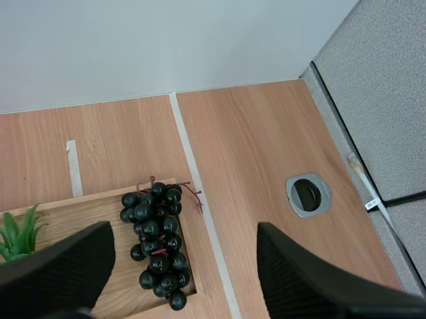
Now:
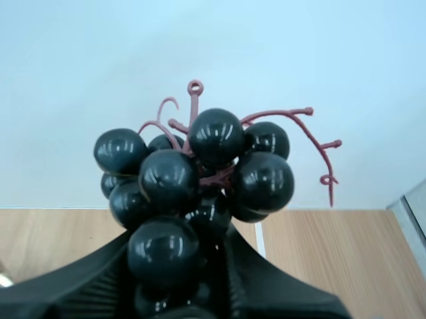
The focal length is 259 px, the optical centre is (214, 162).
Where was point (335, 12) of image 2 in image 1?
out of view
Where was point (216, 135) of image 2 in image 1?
moved
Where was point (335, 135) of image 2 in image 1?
out of view
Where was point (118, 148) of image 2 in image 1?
moved
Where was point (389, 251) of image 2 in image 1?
[301, 115]
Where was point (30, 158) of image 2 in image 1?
out of view
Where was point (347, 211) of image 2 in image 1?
[264, 85]
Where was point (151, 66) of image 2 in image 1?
out of view
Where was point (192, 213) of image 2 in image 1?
moved
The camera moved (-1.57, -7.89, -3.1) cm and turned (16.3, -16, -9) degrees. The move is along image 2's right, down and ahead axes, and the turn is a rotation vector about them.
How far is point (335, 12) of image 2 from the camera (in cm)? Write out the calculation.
Same point in image 1: out of view, so can't triangulate
Estimated depth ≈ 19.8 cm
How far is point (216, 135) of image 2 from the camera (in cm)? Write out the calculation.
Same point in image 1: it moved, so can't triangulate
Estimated depth ≈ 8.7 cm
